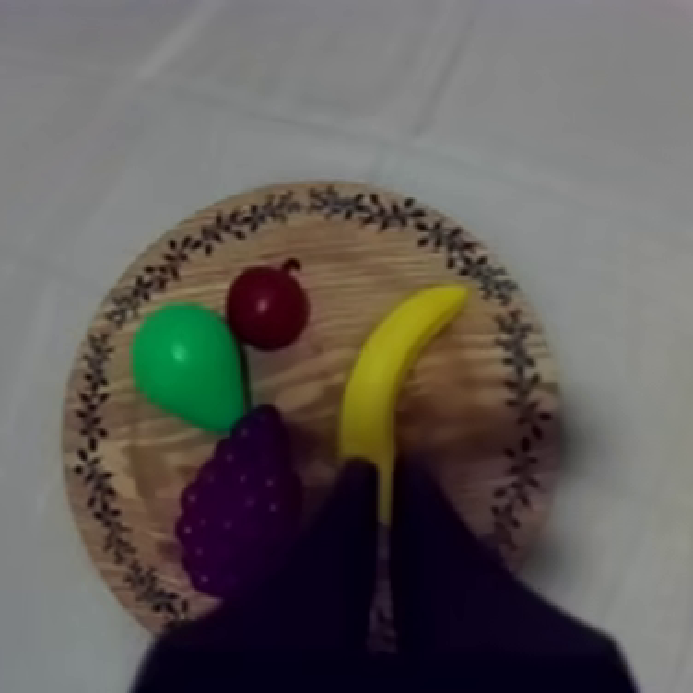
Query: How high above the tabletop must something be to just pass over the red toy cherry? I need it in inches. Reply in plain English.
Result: The top of the red toy cherry is 1.7 inches above the tabletop.
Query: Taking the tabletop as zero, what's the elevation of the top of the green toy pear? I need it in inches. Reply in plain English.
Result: Measured up from the tabletop, the highest point of the green toy pear is at 2.3 inches.
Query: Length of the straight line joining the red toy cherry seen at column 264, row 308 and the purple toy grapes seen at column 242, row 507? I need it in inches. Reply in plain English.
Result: The 3D distance between the red toy cherry seen at column 264, row 308 and the purple toy grapes seen at column 242, row 507 comes to 4.4 inches.
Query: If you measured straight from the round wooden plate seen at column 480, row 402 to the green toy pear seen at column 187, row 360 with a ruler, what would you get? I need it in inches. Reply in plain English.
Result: The round wooden plate seen at column 480, row 402 and the green toy pear seen at column 187, row 360 sit about 6.5 inches from each other.
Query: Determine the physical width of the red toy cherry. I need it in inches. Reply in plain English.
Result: A gripper closing on the red toy cherry needs an opening of about 1.9 inches.
